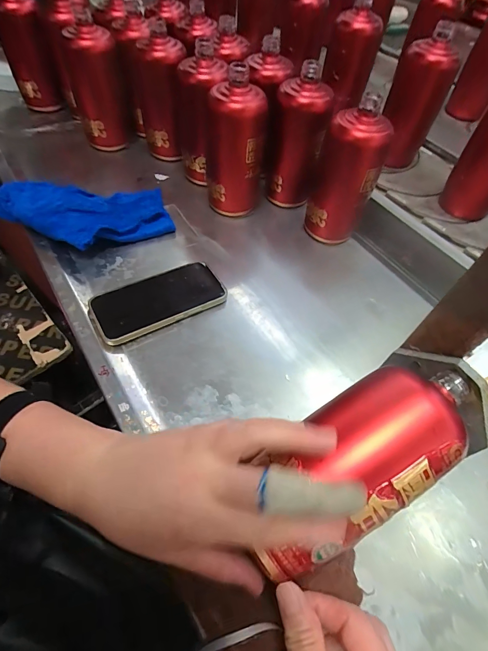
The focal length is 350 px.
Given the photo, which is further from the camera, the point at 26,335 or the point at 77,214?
the point at 26,335

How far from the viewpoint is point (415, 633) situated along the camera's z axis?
27.0cm

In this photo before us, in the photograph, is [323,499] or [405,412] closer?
[323,499]

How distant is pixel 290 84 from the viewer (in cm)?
46.2

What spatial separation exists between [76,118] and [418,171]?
0.62m

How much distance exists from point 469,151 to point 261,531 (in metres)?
0.57

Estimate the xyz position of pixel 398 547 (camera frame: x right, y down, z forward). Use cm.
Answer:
(13.5, 19.4, 30.2)

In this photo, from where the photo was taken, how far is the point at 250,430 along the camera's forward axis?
21.5 cm

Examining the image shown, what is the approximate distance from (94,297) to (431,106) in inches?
23.01

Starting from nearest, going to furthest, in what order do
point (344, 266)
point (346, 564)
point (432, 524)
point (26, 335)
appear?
point (346, 564) < point (432, 524) < point (344, 266) < point (26, 335)

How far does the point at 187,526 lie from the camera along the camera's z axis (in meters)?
0.20

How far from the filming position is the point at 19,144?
0.60m

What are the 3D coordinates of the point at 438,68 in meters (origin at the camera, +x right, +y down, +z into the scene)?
(0.286, -0.378, 0.508)

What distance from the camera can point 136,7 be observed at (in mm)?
497

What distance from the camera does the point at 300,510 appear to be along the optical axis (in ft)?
0.64

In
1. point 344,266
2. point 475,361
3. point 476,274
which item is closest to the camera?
point 476,274

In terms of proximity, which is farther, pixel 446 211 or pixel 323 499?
pixel 446 211

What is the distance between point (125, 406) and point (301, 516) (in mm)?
216

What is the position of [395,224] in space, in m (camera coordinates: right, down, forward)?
(0.228, -0.152, 0.520)

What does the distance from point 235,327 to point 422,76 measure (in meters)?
0.48

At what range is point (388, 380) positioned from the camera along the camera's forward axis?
0.26 metres

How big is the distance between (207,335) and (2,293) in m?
0.43

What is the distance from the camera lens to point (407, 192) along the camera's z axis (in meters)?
0.58
